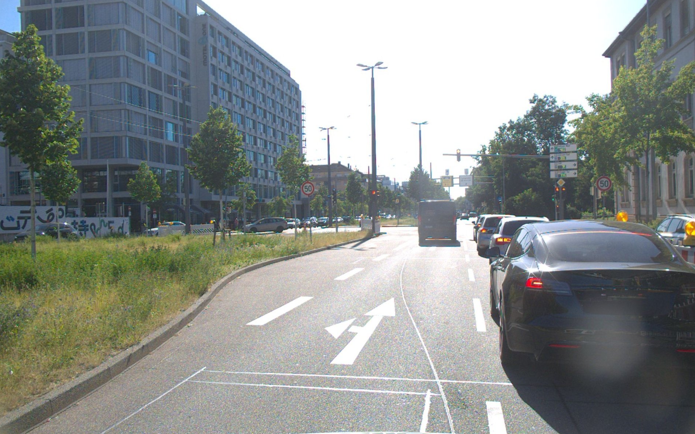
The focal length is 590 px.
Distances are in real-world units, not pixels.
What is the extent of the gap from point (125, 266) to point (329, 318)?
553 cm

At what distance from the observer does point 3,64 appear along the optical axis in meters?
12.7

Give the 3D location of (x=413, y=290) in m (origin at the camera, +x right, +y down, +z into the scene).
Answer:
(1.35, 1.42, 12.06)

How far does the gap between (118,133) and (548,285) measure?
73.5m

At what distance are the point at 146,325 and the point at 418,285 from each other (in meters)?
6.51

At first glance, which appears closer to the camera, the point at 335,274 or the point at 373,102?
the point at 335,274

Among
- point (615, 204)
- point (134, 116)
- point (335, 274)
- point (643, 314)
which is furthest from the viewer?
point (134, 116)

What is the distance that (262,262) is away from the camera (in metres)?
17.7

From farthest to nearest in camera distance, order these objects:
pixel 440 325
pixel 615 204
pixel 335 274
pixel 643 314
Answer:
pixel 615 204 > pixel 335 274 > pixel 440 325 > pixel 643 314

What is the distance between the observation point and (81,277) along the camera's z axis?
10.7m

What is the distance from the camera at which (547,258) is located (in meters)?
5.66

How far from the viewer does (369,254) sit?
2288 centimetres

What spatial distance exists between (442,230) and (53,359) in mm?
26626

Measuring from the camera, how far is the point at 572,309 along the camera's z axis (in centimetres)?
504

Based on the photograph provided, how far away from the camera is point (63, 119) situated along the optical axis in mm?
13103

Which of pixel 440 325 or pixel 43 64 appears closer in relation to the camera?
pixel 440 325

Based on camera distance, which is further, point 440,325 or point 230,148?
point 230,148

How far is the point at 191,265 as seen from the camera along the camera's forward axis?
13420 millimetres

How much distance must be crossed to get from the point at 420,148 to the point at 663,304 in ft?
232

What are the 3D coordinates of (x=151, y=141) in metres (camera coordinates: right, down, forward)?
(-25.46, -9.34, 77.23)

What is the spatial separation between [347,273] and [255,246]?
659 cm

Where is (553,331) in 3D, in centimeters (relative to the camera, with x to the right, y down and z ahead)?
(174, 92, 499)

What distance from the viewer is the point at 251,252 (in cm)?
2025
